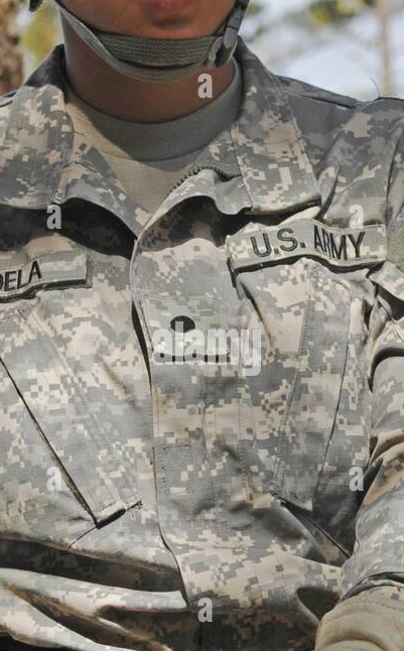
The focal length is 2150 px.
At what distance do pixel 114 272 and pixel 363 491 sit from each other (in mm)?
529

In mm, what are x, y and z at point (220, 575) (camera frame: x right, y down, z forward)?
(26, 362, 3097)

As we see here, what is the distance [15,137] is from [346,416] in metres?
0.75

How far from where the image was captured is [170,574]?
10.3 ft

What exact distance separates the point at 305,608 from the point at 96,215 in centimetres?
74

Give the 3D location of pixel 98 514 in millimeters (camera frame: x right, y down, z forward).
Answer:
(-154, 280, 3176)

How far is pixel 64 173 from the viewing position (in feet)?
11.3

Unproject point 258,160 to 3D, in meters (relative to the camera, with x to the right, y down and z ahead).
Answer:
(0.09, -0.27, 3.47)

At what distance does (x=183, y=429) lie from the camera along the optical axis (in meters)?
3.21

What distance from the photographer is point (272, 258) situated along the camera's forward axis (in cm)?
336

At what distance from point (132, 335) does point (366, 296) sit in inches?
14.6

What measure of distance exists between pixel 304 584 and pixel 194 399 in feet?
1.07

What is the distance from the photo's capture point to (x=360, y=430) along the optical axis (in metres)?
3.29

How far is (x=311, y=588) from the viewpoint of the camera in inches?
124

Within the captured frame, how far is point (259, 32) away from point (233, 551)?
3124 centimetres

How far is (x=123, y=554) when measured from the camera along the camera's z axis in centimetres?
313

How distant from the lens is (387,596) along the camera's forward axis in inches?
114

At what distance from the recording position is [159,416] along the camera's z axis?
3220 mm
